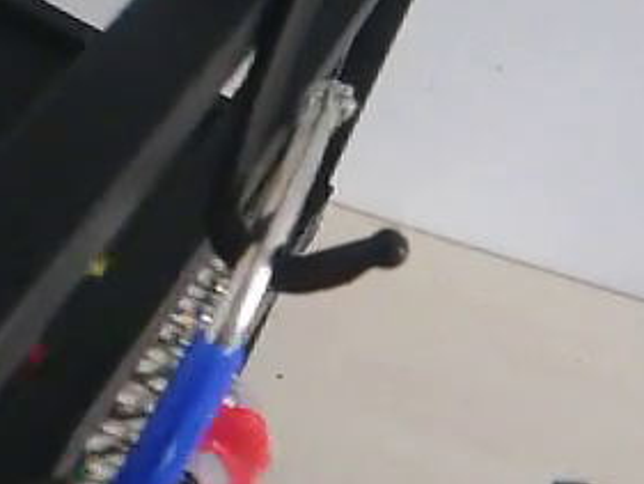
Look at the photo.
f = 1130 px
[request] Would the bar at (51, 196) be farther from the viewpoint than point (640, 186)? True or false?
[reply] false
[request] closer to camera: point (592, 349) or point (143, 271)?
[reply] point (143, 271)
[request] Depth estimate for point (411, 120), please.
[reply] around 0.540 m
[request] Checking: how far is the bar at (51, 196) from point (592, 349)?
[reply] around 0.516 m
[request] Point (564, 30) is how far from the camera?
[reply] around 0.478 m
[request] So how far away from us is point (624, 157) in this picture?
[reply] around 0.531 m
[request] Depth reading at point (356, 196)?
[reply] around 0.594 m
